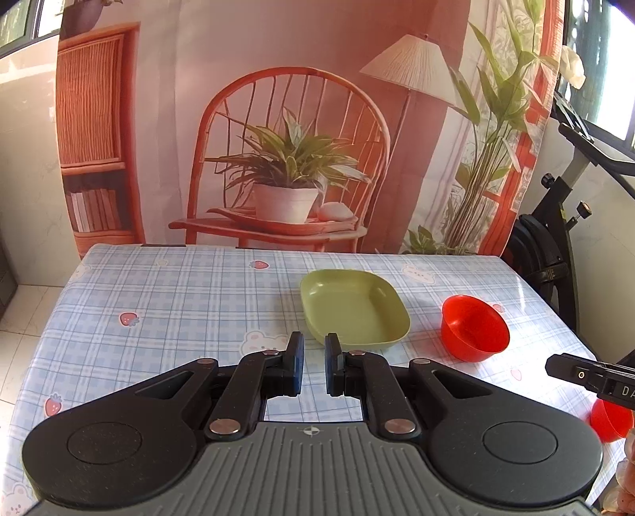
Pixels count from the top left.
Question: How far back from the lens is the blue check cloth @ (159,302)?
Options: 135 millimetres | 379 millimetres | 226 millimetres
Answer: 379 millimetres

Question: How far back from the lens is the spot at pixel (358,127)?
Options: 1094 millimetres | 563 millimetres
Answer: 563 millimetres

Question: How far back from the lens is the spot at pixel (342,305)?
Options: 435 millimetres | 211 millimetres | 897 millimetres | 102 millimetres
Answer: 435 millimetres

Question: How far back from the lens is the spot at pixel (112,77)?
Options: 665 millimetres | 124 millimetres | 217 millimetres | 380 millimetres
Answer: 380 millimetres

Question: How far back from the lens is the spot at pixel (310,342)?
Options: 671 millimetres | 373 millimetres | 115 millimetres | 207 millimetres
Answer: 373 millimetres

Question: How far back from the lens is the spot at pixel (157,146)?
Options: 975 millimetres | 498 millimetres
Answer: 498 millimetres

